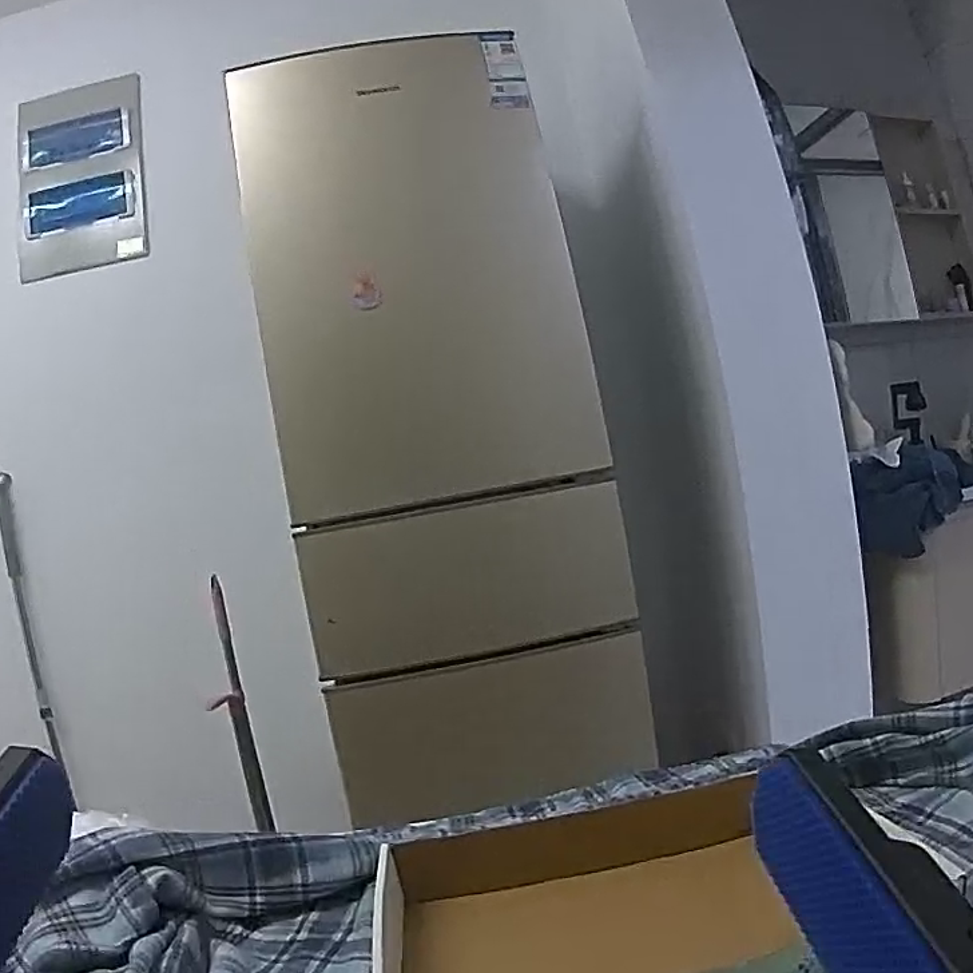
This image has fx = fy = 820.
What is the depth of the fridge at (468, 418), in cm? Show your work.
Physical span ≈ 51.5 cm
Edges: (281, 451), (600, 396)
Apparent span = √((600 − 281)² + (451 − 396)²) = 324 px
Distance = focal length × physical span ÷ apparent span = 820 × 51.5 ÷ 324 = 130.3 cm
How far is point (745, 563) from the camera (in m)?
1.405
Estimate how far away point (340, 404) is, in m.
1.272
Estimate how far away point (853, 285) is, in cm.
180.7
